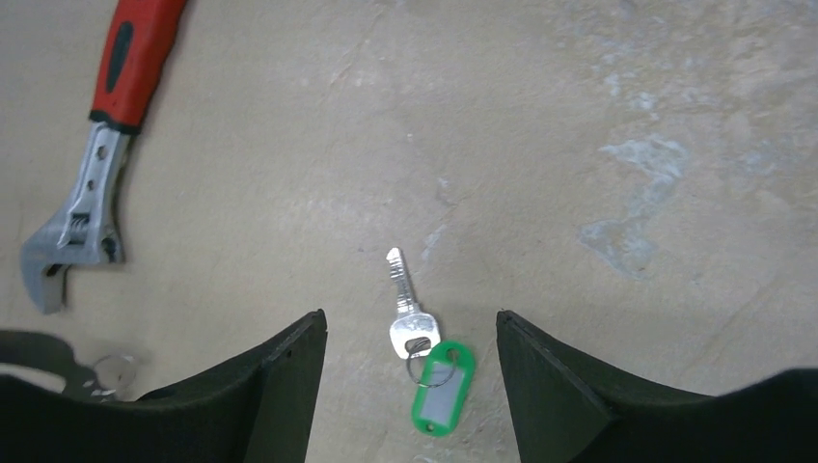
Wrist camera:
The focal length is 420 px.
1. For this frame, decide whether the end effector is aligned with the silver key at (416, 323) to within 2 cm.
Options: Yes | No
No
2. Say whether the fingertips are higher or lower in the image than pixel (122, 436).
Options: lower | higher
higher
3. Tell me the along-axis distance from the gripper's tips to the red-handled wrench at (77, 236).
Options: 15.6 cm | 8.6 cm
8.6 cm
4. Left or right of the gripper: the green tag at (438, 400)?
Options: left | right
right
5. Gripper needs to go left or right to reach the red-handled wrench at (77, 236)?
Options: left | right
left
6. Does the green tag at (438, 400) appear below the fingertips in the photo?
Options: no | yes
yes
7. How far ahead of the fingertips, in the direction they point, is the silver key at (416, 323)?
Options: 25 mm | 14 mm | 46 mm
25 mm
